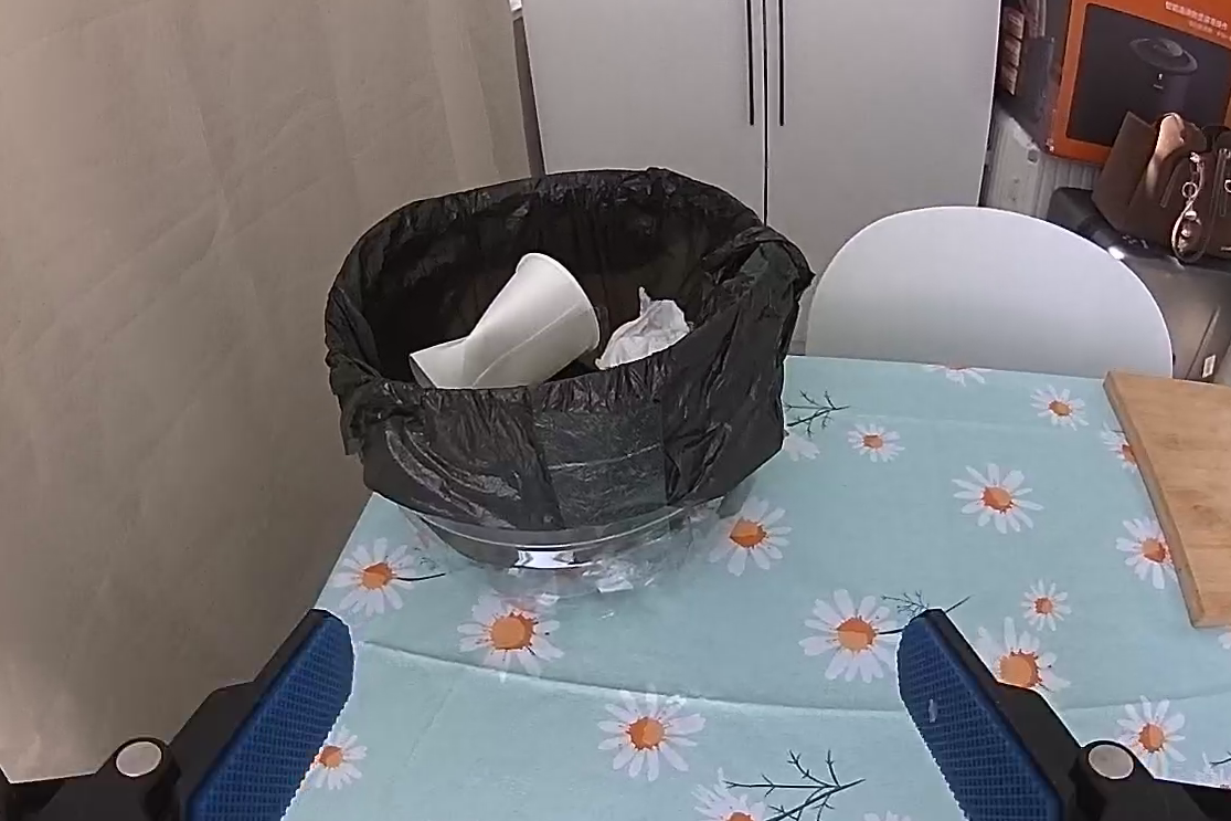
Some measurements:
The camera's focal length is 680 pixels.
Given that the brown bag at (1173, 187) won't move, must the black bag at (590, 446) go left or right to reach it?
right
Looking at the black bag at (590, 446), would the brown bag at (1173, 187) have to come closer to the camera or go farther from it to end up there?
closer
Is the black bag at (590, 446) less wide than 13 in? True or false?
true
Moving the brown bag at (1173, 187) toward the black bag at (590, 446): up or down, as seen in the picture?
down
